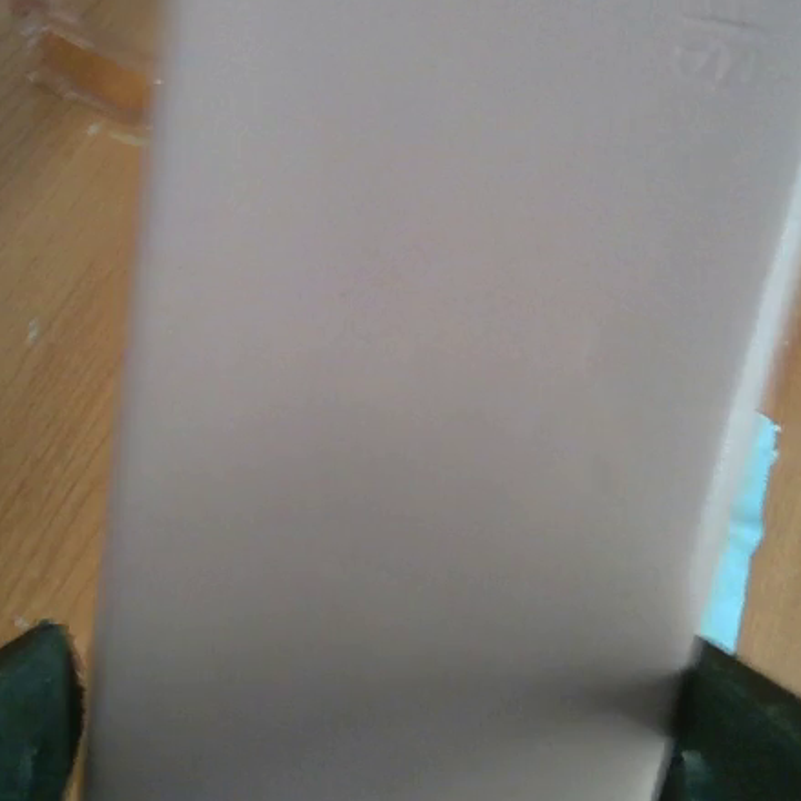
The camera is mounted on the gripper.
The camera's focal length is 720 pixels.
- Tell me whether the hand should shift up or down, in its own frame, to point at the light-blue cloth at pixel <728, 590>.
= down
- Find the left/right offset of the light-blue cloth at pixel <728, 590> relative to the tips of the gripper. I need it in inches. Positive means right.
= 6.5
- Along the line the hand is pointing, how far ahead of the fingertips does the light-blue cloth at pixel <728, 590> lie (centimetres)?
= 18.0
